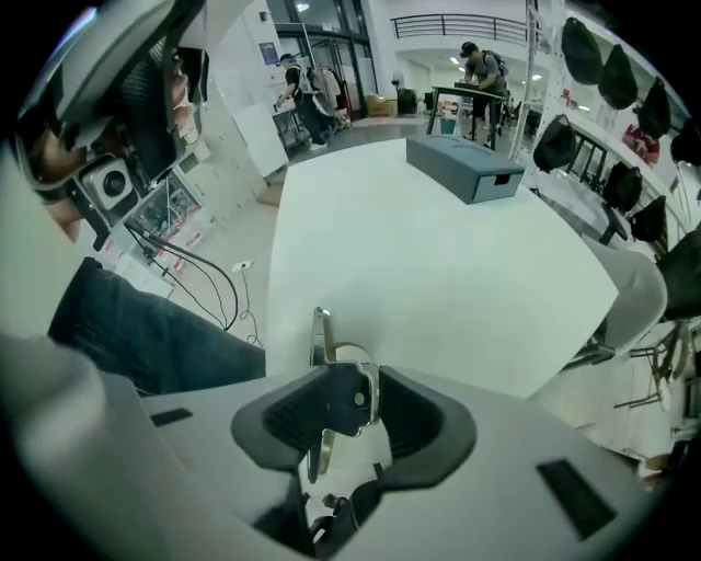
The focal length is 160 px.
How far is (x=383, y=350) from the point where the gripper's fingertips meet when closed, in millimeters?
69

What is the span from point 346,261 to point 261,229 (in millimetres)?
1899

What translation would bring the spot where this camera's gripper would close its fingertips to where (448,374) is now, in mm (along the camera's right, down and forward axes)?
(99, 33, 29)

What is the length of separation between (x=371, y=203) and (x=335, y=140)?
3.357 meters

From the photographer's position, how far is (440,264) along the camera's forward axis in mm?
201

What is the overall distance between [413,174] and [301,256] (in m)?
0.325

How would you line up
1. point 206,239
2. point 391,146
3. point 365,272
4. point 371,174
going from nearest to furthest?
1. point 365,272
2. point 371,174
3. point 391,146
4. point 206,239

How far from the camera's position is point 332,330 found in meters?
0.183

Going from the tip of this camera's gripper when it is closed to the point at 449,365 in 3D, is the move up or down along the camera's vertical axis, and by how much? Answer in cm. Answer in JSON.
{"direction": "down", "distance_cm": 2.6}

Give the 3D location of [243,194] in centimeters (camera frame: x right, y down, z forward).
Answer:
(-160.5, -132.5, 199.7)

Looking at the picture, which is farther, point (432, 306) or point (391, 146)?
point (391, 146)

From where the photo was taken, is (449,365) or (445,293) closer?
(449,365)

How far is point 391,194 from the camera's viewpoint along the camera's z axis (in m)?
0.305

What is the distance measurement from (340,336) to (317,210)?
260 mm

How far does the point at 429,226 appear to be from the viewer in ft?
0.789

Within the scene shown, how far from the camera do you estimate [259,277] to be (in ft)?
4.360

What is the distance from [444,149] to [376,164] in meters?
0.197

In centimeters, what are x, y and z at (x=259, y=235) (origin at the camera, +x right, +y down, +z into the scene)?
(-104.5, -55.2, 165.7)

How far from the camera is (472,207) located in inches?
9.76

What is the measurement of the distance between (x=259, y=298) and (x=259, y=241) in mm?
724

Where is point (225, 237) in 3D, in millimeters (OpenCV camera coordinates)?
(-1685, -625, 1821)

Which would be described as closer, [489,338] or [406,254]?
[489,338]

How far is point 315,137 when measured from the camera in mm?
2135

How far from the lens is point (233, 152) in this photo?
158.2cm

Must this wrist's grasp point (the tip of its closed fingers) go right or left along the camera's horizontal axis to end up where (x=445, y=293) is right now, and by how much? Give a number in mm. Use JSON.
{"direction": "right", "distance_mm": 115}

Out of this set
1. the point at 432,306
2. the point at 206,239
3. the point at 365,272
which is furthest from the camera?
the point at 206,239

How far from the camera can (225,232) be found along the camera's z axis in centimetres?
188.2
